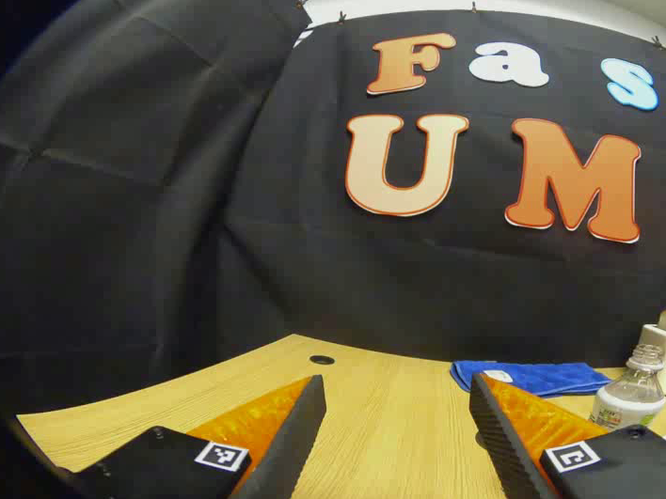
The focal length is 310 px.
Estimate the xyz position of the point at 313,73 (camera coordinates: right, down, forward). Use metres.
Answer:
(-0.100, -0.665, 0.856)

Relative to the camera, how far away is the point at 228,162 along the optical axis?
823mm

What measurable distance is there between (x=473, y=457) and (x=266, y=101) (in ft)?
3.670

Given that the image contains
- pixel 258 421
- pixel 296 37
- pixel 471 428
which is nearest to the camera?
pixel 258 421

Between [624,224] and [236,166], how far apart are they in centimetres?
109.0

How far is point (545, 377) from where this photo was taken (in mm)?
471

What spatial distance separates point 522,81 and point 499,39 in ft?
0.786

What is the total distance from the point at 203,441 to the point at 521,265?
2.253ft

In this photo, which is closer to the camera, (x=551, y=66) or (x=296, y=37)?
(x=551, y=66)

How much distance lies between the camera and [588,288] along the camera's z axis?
510 millimetres

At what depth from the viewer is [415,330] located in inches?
26.32

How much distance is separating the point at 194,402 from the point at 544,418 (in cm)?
43.0

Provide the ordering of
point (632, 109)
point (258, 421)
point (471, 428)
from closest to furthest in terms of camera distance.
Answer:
point (258, 421) < point (471, 428) < point (632, 109)

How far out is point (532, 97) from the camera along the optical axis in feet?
1.913

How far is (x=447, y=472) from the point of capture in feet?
0.753

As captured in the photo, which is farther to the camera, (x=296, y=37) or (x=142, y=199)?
(x=296, y=37)

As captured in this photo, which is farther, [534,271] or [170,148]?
[170,148]

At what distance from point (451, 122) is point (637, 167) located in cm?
54.6

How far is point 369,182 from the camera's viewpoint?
2.426 feet

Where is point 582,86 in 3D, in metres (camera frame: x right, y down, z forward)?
(0.678, -0.557, 0.517)

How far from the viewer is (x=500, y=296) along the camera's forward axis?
594 mm

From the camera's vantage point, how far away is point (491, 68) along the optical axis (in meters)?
0.648

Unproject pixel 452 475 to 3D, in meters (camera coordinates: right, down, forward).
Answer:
(0.112, 0.286, 0.222)
